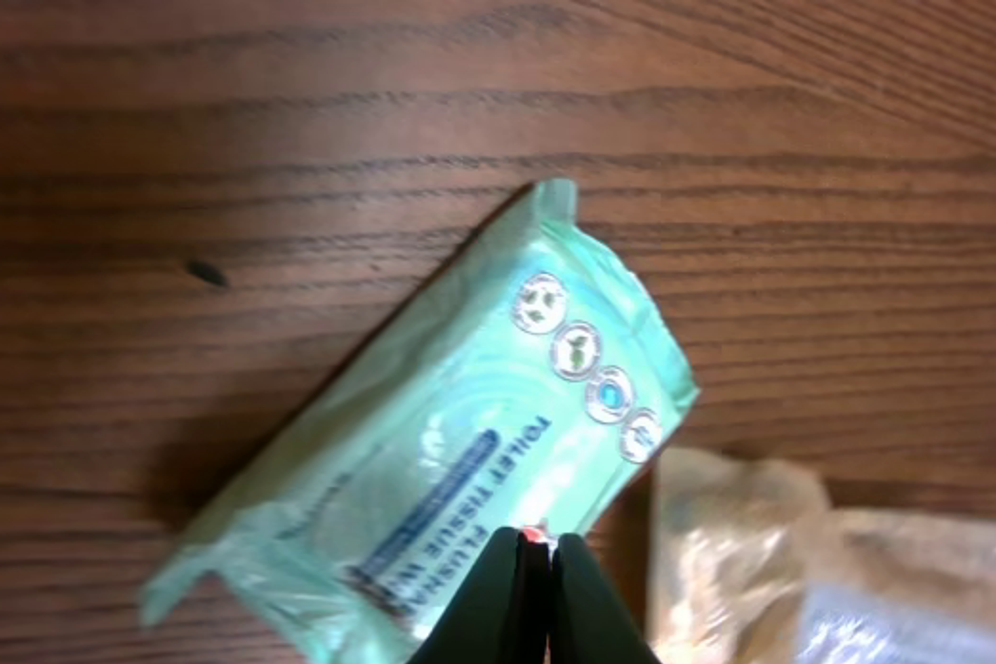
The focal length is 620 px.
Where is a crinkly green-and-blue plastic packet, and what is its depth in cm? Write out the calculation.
Pixel: (507, 402)
Edges: (283, 633), (635, 277)
Span in pixels = √((635 - 283)² + (633 - 277)²) = 501 px
Real span ≈ 11.7 cm
Depth = focal length × real span / span in pixels = 620 × 11.7 / 501 = 14.5 cm
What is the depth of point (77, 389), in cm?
12.6
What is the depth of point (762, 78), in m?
0.181
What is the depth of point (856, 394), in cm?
22.3
